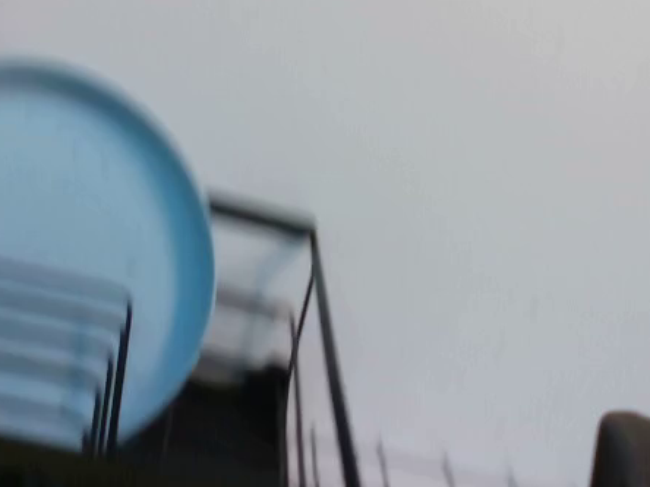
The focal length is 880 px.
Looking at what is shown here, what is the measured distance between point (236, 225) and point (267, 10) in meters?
0.122

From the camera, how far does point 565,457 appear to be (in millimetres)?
565

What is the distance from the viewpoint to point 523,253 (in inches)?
20.45

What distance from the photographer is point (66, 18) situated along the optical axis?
45.7 centimetres

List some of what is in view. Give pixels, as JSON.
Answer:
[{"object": "plate", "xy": [16, 233]}]

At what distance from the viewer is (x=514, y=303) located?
0.529m

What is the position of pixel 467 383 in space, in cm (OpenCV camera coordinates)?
(8.7, 8.6, 54.5)

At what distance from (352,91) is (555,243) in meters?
0.148

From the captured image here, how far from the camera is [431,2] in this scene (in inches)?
18.48

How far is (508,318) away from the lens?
532 millimetres

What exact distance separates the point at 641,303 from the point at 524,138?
12.6 centimetres

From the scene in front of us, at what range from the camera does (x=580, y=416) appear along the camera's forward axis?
0.556 meters

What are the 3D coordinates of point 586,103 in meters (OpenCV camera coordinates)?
(0.143, -0.077, 0.489)

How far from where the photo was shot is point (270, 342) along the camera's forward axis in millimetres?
534

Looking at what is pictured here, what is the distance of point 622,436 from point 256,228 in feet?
1.337
